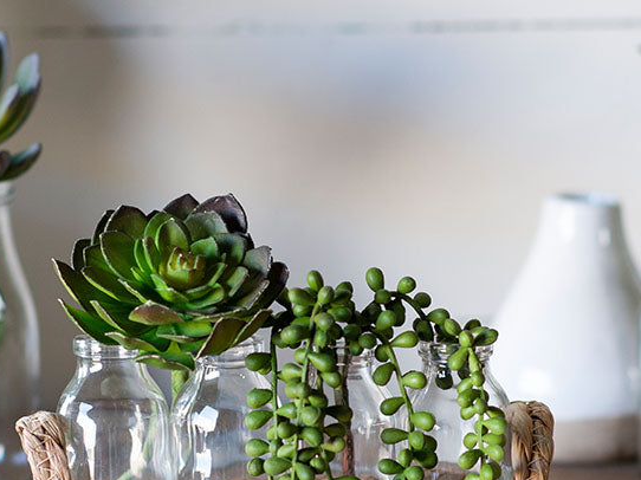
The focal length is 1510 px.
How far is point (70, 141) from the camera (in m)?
1.044
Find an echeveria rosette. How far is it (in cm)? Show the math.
Location: (173, 281)
Endpoints: (66, 286), (286, 274)
Size in the image = sqrt((286 - 66)^2 + (286 - 274)^2) = 220 px
True size ≈ 9.8 cm
Distance from the camera = focal length * true size / size in the image = 1510 * 9.8 / 220 = 67.3 cm
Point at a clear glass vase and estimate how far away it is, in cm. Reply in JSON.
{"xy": [116, 435], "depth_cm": 70.5}
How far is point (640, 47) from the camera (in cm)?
105.7
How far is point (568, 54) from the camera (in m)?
1.056
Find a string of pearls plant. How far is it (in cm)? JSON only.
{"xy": [322, 435], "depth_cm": 64.3}
